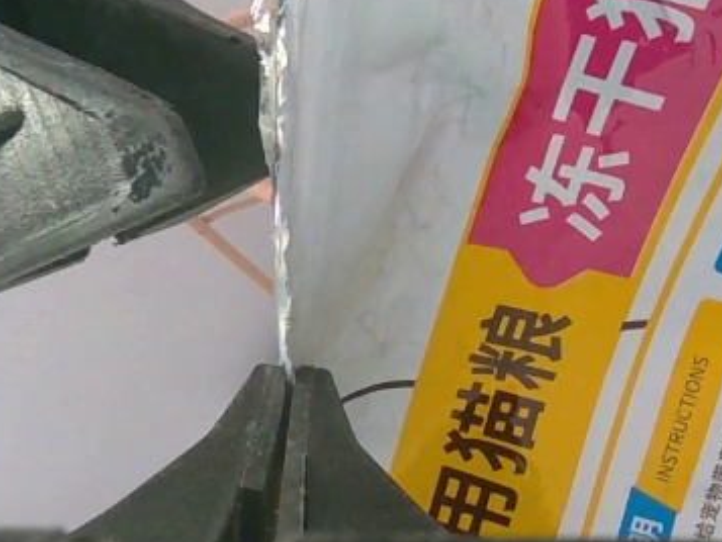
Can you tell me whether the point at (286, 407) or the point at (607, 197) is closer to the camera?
point at (286, 407)

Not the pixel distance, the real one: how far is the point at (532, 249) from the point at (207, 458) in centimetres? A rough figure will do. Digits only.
7

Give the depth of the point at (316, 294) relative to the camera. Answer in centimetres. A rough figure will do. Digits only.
14

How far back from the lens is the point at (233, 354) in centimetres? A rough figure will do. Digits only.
95

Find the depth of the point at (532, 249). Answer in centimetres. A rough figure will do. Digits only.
15

